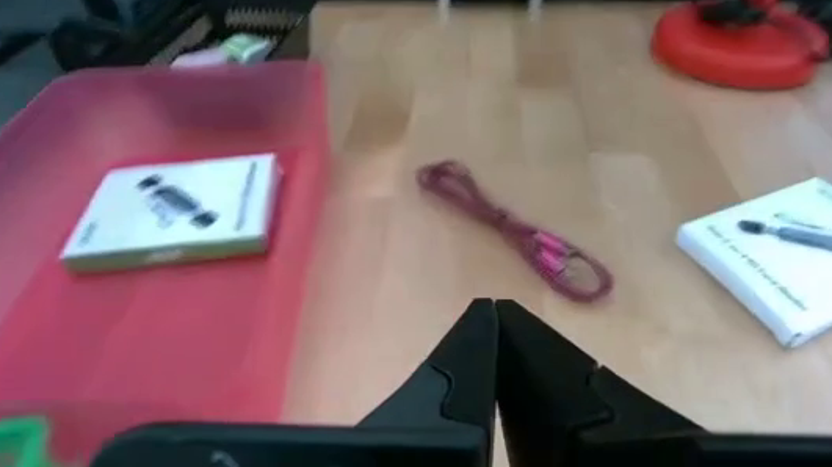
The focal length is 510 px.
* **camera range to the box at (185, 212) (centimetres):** 31.9
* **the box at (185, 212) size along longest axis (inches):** 4.8
